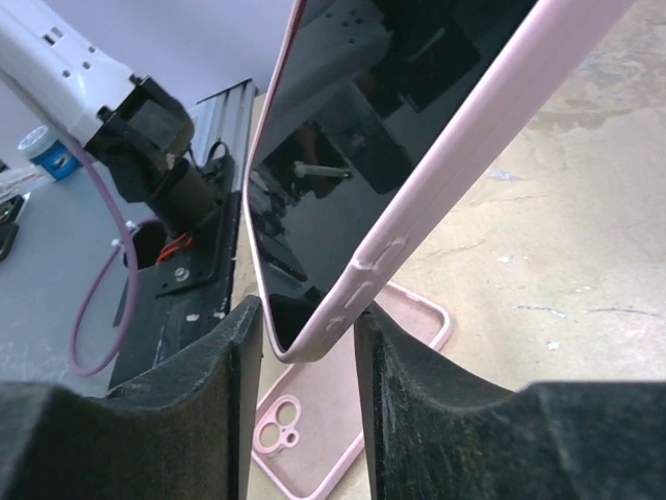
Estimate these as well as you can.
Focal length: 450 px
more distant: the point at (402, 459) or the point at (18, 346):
the point at (18, 346)
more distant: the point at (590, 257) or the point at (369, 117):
the point at (590, 257)
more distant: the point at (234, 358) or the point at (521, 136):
the point at (521, 136)
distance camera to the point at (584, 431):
33 mm
